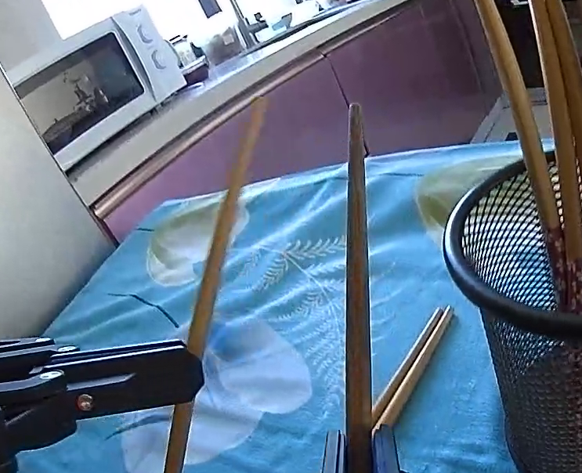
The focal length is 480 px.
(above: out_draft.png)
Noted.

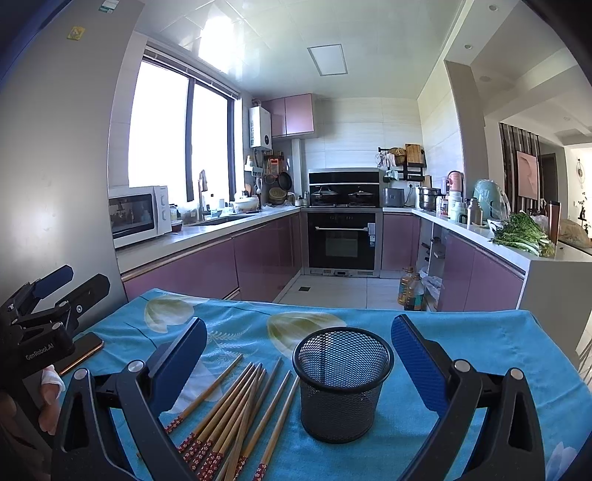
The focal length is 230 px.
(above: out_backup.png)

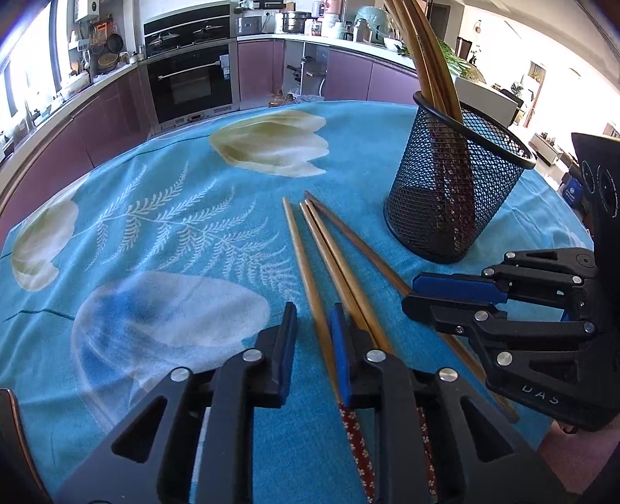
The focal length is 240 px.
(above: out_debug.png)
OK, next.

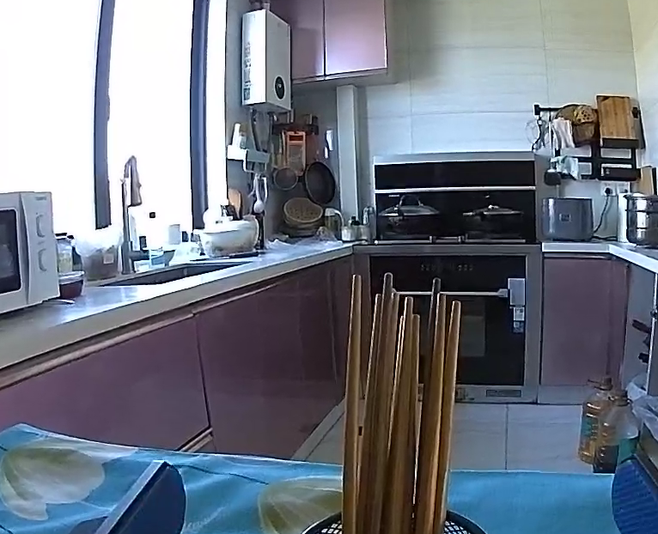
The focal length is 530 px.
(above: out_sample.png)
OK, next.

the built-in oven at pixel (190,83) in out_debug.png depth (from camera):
1.555 m
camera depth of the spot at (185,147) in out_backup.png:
1.633 m
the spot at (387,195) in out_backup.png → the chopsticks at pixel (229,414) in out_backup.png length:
2.527 m
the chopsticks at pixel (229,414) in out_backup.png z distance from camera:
0.207 m
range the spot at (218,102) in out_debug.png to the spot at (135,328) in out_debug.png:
2.413 m
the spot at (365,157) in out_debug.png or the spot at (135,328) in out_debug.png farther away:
the spot at (365,157) in out_debug.png
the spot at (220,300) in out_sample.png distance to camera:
1.427 m
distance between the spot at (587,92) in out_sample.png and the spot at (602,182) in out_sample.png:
0.539 m
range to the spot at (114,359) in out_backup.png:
0.264 m
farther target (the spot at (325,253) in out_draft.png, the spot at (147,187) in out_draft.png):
the spot at (147,187) in out_draft.png
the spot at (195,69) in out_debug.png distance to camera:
1.465 m
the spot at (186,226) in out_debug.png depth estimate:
0.158 m
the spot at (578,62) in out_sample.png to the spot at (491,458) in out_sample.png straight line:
2.236 m
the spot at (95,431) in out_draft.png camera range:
0.295 m
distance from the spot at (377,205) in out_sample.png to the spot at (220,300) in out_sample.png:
1.693 m
